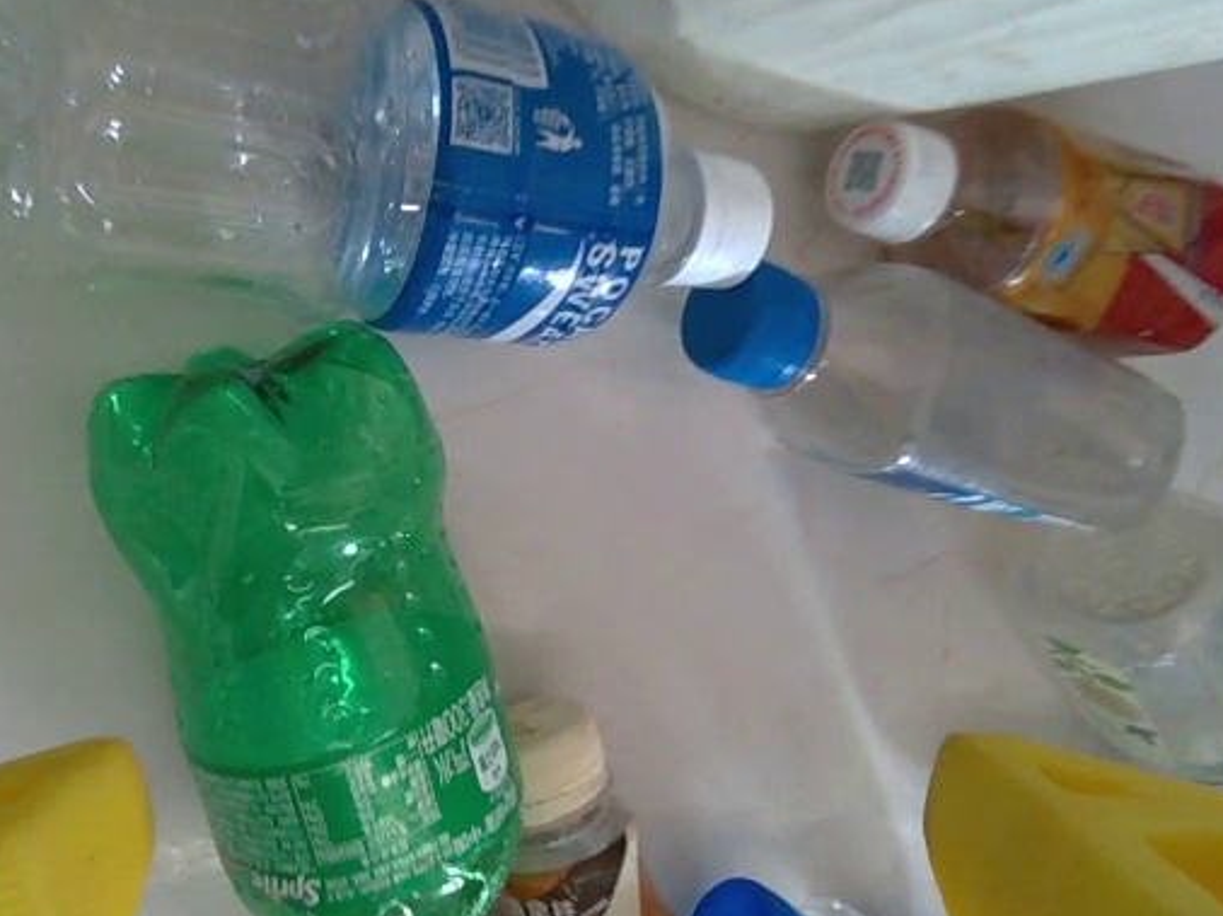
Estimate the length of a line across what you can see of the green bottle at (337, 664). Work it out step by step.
Real size: about 5.6 cm
Opposite edges: (176, 705), (481, 628)
Size in the image = sqrt((481 - 176)^2 + (705 - 628)^2) = 315 px
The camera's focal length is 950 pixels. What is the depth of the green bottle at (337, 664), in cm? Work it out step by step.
Depth = focal length * real size / size in the image = 950 * 5.6 / 315 = 16.9 cm
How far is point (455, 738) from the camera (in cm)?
16.9
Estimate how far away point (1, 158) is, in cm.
13.1
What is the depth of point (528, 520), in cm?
24.1
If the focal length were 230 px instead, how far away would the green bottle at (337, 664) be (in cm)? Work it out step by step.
Depth = focal length * real size / size in the image = 230 * 5.6 / 315 = 4.1 cm
